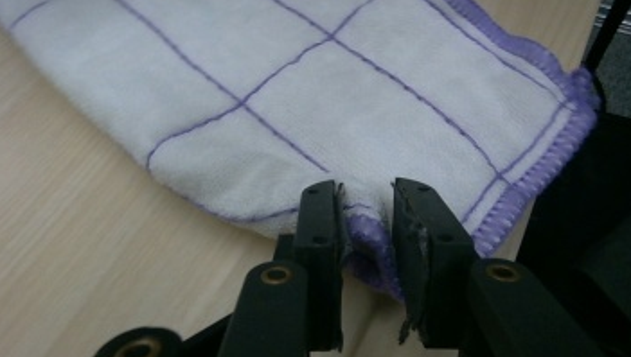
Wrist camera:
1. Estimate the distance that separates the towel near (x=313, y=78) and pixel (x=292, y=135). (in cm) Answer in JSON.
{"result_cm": 2.8}
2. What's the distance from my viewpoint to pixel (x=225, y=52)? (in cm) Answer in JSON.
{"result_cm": 15.0}
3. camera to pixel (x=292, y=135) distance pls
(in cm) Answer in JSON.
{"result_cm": 12.5}
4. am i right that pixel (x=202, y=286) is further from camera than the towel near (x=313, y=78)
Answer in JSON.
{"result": false}
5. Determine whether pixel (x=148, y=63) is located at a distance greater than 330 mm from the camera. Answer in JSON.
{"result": false}
